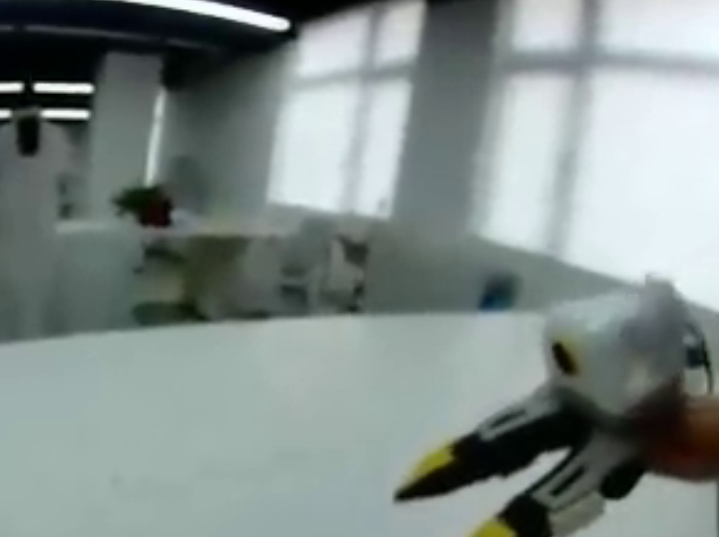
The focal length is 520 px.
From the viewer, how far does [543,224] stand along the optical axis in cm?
269.3

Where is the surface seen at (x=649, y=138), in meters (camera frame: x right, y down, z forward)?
(1.396, -0.712, 2.251)

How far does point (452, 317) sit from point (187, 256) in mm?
2973

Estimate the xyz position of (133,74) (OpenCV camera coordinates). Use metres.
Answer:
(-2.435, -2.260, 5.137)

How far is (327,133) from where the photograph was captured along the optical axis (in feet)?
13.480

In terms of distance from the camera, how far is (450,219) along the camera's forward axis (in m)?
3.168

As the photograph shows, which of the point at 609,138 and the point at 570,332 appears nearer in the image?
the point at 570,332

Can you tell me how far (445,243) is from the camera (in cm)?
318.9

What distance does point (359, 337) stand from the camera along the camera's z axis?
1.195 m

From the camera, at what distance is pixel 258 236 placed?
11.029 ft

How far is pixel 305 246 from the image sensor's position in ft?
10.956

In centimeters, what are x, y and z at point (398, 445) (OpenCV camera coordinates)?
(5.4, 23.7, 67.3)

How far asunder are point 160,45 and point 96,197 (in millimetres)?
1803

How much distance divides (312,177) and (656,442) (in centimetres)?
408.7

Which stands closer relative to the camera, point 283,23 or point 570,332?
point 570,332

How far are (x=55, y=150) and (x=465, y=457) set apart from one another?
2664 mm

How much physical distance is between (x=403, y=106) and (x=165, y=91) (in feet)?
11.524

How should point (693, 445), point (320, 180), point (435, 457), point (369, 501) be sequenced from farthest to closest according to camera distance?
point (320, 180)
point (369, 501)
point (435, 457)
point (693, 445)

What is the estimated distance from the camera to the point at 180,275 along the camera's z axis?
13.924ft

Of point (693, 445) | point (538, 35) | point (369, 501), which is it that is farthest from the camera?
point (538, 35)

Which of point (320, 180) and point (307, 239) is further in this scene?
point (320, 180)

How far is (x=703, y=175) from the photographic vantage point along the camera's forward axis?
204.3 centimetres

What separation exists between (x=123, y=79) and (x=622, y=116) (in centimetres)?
488.8
